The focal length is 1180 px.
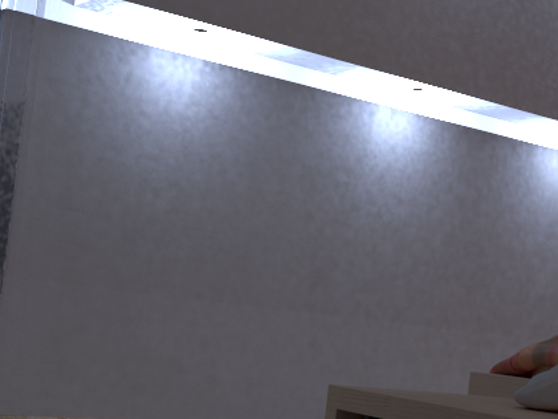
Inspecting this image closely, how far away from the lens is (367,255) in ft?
14.8

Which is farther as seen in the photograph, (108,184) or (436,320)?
(436,320)

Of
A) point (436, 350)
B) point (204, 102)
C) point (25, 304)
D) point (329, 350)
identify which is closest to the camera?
point (25, 304)

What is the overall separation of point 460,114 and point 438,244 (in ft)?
1.77

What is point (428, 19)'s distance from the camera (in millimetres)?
4409

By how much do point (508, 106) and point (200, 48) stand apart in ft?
4.19

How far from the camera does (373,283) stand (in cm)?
453

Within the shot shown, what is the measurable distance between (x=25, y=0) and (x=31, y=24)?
7 centimetres

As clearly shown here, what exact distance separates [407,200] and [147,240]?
44.9 inches

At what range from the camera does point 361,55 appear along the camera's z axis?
424 cm

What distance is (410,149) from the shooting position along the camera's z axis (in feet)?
15.2

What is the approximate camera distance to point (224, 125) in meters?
4.18

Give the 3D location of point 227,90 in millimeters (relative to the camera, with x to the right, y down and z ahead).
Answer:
(-180, -414, 4191)

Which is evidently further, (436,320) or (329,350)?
(436,320)

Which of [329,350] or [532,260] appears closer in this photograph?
[329,350]

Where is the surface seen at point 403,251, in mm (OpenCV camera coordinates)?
(491, 165, 4612)

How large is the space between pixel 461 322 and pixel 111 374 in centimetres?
156

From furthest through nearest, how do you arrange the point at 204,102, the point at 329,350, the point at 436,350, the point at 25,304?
the point at 436,350 → the point at 329,350 → the point at 204,102 → the point at 25,304

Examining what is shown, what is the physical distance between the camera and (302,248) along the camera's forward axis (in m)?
4.36

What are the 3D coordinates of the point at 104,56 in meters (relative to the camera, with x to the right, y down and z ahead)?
(-0.57, -0.50, 3.94)

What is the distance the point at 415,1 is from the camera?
4.37 meters

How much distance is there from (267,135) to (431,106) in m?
0.79

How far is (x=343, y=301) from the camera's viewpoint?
4.45 meters
